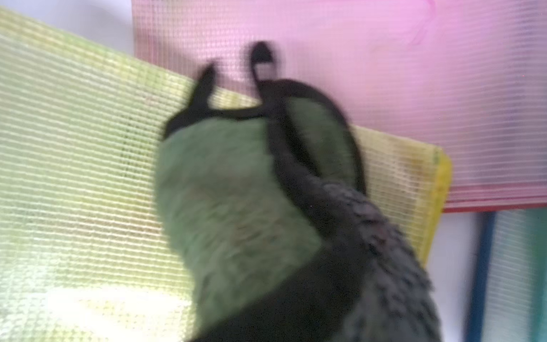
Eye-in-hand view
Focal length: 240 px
Input: Guess how far the spot at pixel (245,91) is from the lens.
Output: 13.4 centimeters.
Input: Which is nearer to us in this shot, the spot at pixel (474,288) or the spot at pixel (146,12)?
Output: The spot at pixel (474,288).
Input: depth from camera for the spot at pixel (241,54)
Output: 13.7 centimeters.
Input: what is distance of the spot at pixel (458,37) to the camera
Output: 12.7 centimeters.
Input: Range to the spot at pixel (30,336)?
Output: 11.8 centimeters.
Input: Report the depth value at the spot at pixel (458,80).
Output: 12.5 centimeters.
